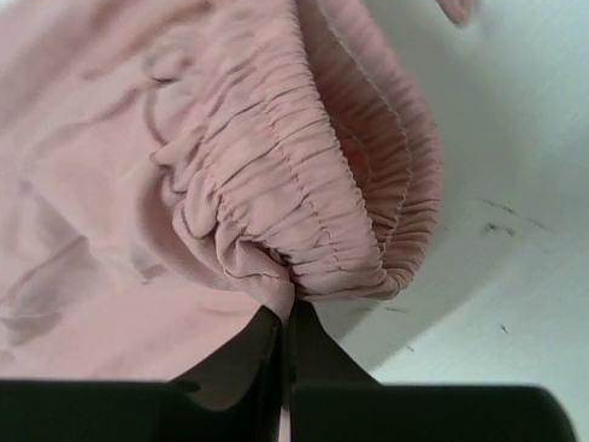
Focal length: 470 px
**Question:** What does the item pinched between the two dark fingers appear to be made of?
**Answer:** Soft woven fabric

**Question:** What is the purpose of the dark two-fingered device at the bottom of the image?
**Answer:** Gripping and holding objects

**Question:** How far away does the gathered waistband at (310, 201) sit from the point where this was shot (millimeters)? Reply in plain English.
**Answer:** 123 mm, roughly.

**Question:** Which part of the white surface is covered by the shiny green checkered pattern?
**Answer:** None; it has only small dark marks

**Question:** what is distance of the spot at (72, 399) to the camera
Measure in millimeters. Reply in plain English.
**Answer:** Depth: 33 mm.

